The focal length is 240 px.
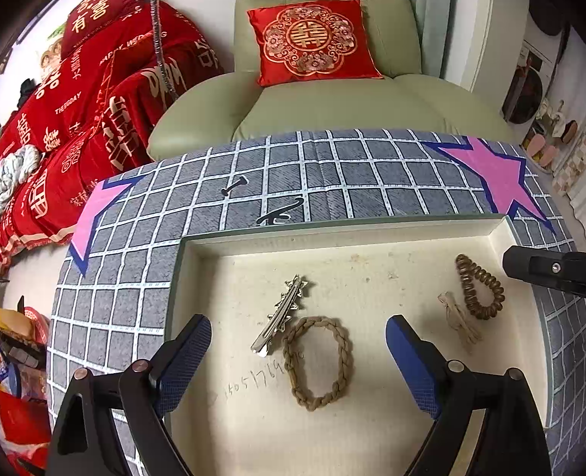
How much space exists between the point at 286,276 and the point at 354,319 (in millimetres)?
60

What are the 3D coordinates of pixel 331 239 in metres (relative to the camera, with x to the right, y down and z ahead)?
(0.030, 0.001, 0.179)

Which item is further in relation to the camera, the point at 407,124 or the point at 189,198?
the point at 407,124

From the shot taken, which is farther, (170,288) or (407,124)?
(407,124)

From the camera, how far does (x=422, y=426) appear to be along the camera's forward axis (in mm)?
105

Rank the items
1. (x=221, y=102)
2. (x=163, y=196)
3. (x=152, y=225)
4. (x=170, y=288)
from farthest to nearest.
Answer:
(x=221, y=102), (x=163, y=196), (x=152, y=225), (x=170, y=288)

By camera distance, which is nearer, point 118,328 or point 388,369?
point 388,369

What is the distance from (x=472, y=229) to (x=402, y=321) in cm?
14.7

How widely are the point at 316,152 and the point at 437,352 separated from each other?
0.776 feet

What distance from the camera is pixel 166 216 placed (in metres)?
0.229

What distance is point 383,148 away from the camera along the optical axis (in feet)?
0.833

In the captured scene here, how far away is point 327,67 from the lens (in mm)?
603

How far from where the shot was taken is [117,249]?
212 millimetres

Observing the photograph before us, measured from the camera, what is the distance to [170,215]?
22.9 cm

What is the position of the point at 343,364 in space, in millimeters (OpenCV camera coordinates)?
(33, 83, 136)

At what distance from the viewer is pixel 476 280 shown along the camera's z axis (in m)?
0.154

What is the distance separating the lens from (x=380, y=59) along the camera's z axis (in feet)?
2.161

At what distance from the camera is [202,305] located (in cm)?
16.8

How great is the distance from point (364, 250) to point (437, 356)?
120mm

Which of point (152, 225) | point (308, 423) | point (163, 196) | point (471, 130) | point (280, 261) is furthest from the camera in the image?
point (471, 130)

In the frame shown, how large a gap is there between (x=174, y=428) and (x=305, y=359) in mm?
103

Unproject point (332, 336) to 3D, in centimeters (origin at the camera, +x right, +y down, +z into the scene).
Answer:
(2.7, 6.6, 14.9)

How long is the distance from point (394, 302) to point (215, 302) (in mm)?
135
